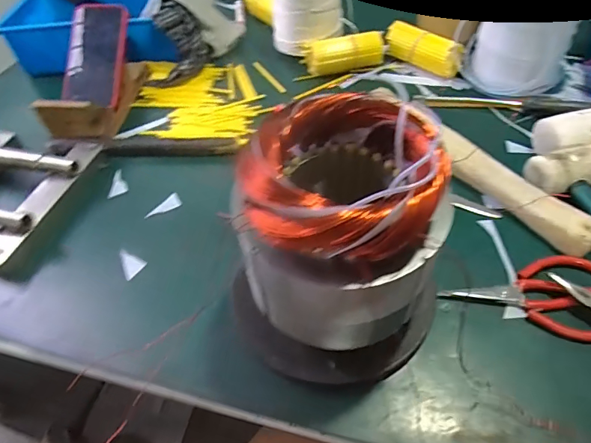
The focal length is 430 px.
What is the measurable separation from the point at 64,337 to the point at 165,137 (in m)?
0.307

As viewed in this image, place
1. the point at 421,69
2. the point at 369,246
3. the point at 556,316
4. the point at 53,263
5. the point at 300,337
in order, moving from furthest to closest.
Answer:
the point at 421,69 → the point at 53,263 → the point at 556,316 → the point at 300,337 → the point at 369,246

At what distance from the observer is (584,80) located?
2.080ft

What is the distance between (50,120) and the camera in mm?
584

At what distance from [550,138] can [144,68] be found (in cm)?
61.4

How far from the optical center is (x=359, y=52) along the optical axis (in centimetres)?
67.3

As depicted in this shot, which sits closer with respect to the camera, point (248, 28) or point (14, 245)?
point (14, 245)

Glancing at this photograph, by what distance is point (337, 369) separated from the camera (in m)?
0.368

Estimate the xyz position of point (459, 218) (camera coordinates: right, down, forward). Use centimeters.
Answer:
(18.5, -0.4, 47.3)

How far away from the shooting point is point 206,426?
40.09 inches

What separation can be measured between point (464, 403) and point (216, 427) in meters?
0.813

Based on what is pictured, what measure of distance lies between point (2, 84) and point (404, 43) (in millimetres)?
680

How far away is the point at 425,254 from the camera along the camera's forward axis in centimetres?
27.5

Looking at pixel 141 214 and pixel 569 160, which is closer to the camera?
pixel 569 160

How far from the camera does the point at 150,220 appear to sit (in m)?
0.514

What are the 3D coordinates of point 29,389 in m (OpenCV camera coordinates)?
(-0.516, 0.327, 0.838)

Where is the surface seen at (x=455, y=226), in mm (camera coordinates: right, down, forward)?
(177, 5, 467)

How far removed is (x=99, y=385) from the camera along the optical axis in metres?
1.052

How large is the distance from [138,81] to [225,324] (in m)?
0.467

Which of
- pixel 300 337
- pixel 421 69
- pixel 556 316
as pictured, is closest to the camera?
pixel 300 337

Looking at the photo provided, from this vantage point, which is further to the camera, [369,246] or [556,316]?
[556,316]

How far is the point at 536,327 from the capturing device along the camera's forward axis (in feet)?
1.279
